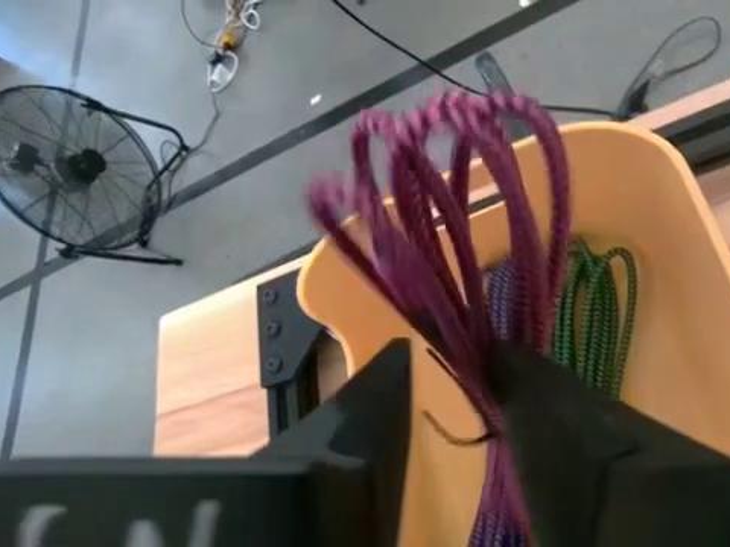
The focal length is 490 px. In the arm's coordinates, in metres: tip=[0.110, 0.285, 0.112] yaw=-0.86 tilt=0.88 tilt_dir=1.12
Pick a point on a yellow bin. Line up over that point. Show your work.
Yellow bin: at (707, 379)
Spot straight below the gripper: (458, 363)
Gap right in the image ≈ 0.058 m
Gap up in the image ≈ 0.015 m (measured in the arm's xy plane; from this camera angle, the point appears below the landing spot)
Image right, in the arm's axes = (cos(yaw), sin(yaw)) = (cos(-0.86), sin(-0.86)) = (0.652, -0.758)
Image up, in the arm's axes = (-sin(yaw), cos(yaw)) = (0.758, 0.652)
Move = gap right × image right + gap up × image up = 0.058 × (0.652, -0.758) + 0.015 × (0.758, 0.652) = (0.049, -0.034) m
New position = tip + move = (0.110, 0.285) + (0.049, -0.034) = (0.159, 0.251) m
Length of the move = √(0.049² + (-0.034)²) = 0.060 m
Lined up to begin with (within 0.02 m)? 0.060 ≥ 0.02, so no
